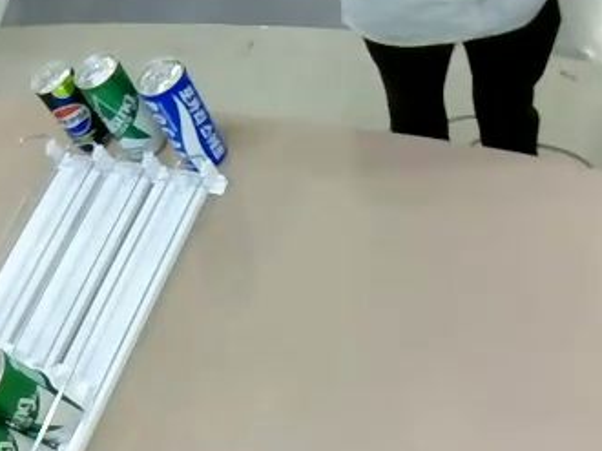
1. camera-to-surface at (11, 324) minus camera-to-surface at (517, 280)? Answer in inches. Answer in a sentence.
The surface at (11, 324) is farther by 3.9 inches.
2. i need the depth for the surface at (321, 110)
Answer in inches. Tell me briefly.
Roughly 76.1 inches.
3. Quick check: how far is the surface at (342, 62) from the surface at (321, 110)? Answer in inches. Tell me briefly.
Around 7.7 inches, point to point.
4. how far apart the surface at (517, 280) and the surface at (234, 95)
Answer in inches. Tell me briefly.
About 62.9 inches apart.
